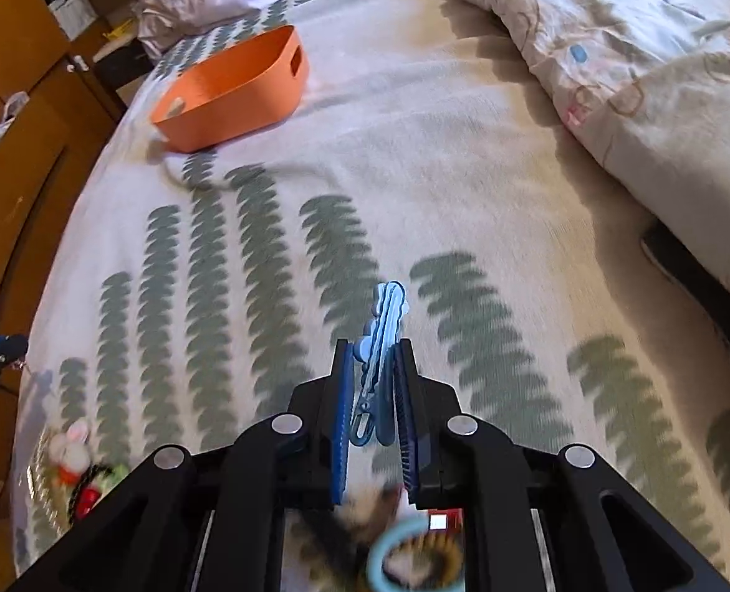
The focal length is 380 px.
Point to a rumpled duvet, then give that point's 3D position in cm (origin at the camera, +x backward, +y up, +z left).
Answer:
(657, 42), at (-21.9, 22.5, -27.3)

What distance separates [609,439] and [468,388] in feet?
0.300

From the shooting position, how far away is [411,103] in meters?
0.345

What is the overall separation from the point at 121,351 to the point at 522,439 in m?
0.339

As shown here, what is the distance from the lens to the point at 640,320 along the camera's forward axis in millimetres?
210

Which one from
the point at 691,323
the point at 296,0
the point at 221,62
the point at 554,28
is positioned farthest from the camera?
the point at 296,0

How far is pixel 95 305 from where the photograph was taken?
13.64 inches

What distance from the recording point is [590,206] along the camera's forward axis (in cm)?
24.9

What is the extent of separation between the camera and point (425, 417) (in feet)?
0.286

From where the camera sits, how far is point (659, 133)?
0.619 feet

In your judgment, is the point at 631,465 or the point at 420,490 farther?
the point at 631,465

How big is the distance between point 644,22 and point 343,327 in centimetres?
39.7

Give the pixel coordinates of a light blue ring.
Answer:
(414, 559)

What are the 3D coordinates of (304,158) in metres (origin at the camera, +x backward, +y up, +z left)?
(-0.328, 0.122, 0.055)

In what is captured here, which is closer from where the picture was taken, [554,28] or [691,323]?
[691,323]

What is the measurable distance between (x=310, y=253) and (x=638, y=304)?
24.2 cm

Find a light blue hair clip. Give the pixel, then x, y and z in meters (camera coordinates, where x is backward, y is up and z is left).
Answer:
[381, 347], at (-0.125, -0.017, -0.005)

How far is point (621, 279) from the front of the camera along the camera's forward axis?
0.745 feet

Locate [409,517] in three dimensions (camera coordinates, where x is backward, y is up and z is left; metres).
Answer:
(-0.165, -0.109, -0.021)

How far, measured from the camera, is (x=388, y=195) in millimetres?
309
